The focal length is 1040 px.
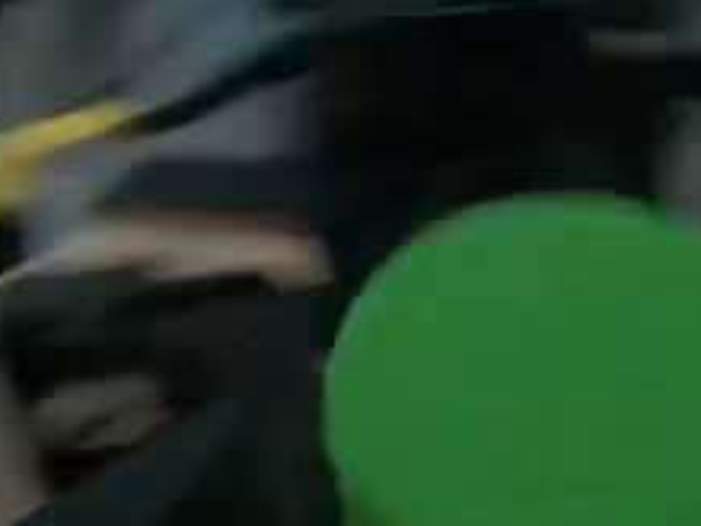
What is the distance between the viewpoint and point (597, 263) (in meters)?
0.097

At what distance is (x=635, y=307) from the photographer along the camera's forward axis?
9.3cm

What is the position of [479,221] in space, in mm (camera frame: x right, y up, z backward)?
(13, 4, -101)

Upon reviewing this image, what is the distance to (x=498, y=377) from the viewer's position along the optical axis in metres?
0.089

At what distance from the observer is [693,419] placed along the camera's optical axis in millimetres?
85

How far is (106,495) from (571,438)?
0.038 m

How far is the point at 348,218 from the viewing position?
211 millimetres

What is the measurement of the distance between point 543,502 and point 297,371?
10.5 centimetres

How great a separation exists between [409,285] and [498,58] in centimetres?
10.4

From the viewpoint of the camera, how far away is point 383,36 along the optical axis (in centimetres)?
18.3

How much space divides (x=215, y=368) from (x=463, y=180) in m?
0.062

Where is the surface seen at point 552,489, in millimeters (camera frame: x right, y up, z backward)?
(16, -18, -82)

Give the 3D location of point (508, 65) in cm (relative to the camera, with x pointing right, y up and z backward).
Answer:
(3.0, 3.7, -19.2)

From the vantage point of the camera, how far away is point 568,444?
8.5cm

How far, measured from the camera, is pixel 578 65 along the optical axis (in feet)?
0.635

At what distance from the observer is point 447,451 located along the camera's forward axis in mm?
85
